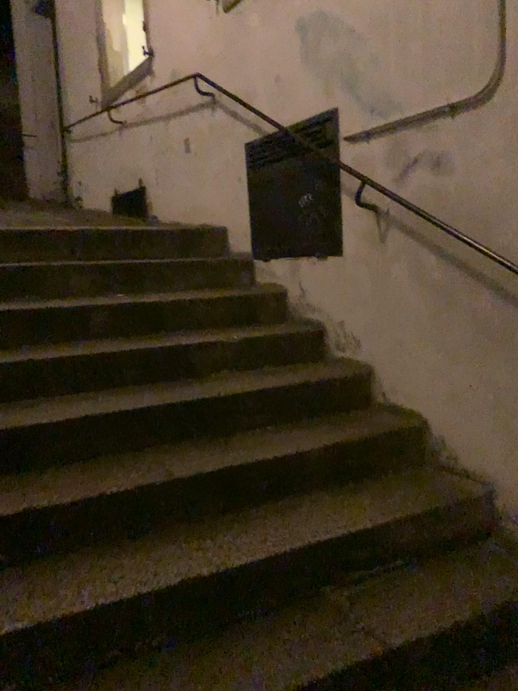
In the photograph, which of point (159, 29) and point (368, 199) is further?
point (159, 29)

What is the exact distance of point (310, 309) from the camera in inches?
112

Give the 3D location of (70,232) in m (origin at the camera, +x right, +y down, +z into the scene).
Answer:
(-1.07, -0.64, 3.32)

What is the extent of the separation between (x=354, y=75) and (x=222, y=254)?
51.0 inches

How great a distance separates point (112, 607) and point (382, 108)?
6.47 feet

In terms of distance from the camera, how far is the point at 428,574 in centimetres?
182

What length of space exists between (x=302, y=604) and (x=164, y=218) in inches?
119

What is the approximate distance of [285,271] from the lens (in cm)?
298

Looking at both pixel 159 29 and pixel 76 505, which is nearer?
pixel 76 505

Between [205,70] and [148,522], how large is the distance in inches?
109

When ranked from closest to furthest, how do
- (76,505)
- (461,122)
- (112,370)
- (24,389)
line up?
1. (76,505)
2. (461,122)
3. (24,389)
4. (112,370)

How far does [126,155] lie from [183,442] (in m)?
3.33

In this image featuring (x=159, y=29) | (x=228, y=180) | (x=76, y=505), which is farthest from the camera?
(x=159, y=29)

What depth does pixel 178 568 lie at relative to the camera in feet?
5.32

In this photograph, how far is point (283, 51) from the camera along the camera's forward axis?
9.19 ft

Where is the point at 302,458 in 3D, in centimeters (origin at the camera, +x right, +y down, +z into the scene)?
(15, 40, 210)

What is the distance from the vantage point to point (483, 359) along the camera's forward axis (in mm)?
2018

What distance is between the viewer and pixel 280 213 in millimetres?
2954

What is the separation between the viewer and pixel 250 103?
3097 millimetres

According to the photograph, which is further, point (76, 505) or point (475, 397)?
point (475, 397)

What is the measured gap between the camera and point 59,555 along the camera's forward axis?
66.3 inches

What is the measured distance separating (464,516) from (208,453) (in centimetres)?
92

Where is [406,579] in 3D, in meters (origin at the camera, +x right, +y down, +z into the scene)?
(0.45, 0.71, 1.80)
